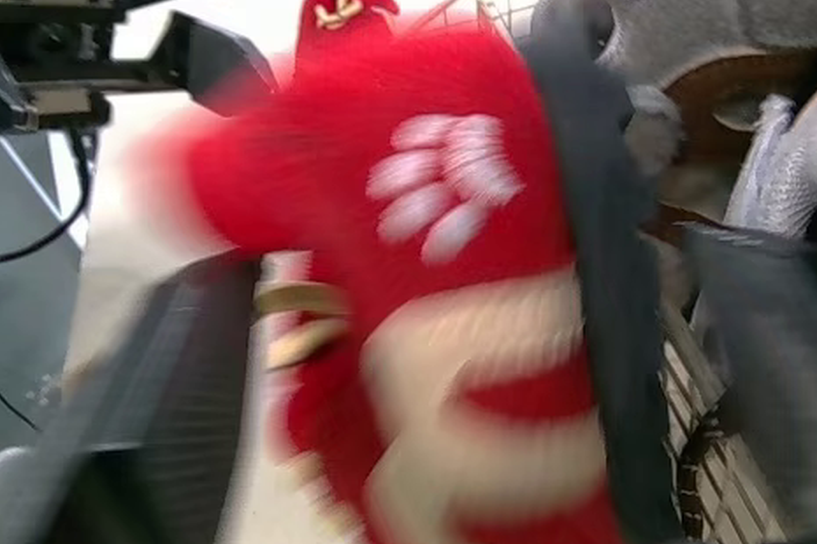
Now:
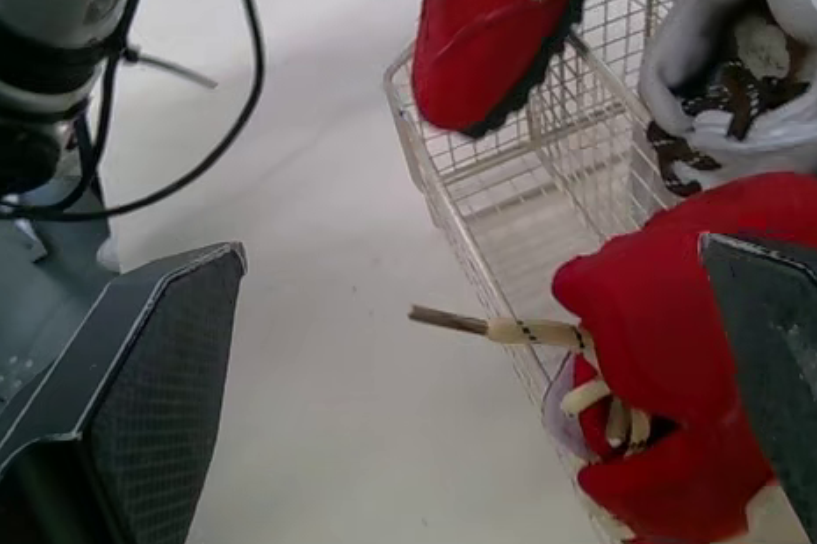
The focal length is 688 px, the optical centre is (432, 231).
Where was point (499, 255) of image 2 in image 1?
hidden
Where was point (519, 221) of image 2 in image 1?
hidden
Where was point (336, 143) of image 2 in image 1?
hidden
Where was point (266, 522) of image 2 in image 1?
out of view
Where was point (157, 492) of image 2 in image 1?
on the gripper
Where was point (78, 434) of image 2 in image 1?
on the gripper
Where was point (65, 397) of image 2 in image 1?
on the gripper
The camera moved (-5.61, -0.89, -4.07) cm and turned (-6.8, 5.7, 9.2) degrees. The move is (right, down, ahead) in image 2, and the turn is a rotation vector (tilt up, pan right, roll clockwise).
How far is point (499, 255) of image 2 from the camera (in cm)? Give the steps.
Same point in image 1: hidden, so can't triangulate
Depth ≈ 36.5 cm
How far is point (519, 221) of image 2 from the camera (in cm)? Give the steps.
Same point in image 1: hidden, so can't triangulate
Depth ≈ 37.5 cm
